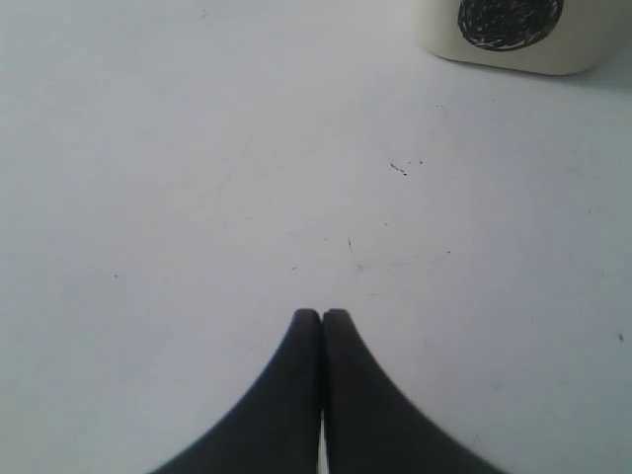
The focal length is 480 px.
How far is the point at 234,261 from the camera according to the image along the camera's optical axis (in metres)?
0.26

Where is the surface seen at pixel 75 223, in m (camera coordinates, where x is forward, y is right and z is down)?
(0.278, -0.136, 0.005)

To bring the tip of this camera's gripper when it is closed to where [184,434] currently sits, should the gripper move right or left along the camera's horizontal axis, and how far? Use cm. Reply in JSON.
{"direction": "left", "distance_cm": 5.5}

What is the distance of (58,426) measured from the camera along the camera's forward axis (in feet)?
0.67

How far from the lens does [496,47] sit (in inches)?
14.54

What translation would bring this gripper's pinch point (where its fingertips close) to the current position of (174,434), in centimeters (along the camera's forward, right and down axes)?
(8.2, -5.9, 5.8)

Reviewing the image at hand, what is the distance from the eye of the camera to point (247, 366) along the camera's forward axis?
22.1 cm

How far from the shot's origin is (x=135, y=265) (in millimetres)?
259

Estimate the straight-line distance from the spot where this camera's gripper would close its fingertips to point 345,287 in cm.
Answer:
13.2

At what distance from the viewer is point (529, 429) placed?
205mm

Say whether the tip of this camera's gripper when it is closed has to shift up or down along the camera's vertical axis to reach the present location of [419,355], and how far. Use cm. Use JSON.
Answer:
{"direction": "down", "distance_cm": 3.3}

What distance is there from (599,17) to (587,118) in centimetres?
6.8

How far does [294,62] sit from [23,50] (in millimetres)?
226

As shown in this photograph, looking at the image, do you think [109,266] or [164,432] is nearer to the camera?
[164,432]

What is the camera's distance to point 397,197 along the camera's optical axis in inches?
11.65

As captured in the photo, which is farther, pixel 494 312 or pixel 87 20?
pixel 87 20

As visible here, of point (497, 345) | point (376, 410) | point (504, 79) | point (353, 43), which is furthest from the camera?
point (353, 43)

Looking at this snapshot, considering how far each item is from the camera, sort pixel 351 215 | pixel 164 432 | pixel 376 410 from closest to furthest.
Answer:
pixel 376 410 < pixel 164 432 < pixel 351 215

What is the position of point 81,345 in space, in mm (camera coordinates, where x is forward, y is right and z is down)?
(228, -108, 60)

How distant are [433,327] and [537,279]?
0.216 ft

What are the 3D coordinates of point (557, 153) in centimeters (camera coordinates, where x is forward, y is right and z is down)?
(32.6, 16.1, -4.1)

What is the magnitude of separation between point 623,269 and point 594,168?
8.2 centimetres

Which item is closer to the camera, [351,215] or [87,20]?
[351,215]

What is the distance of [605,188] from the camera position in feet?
1.00

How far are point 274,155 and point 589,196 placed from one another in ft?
0.65

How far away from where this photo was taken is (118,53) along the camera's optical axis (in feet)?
1.33

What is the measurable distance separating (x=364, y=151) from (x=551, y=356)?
164mm
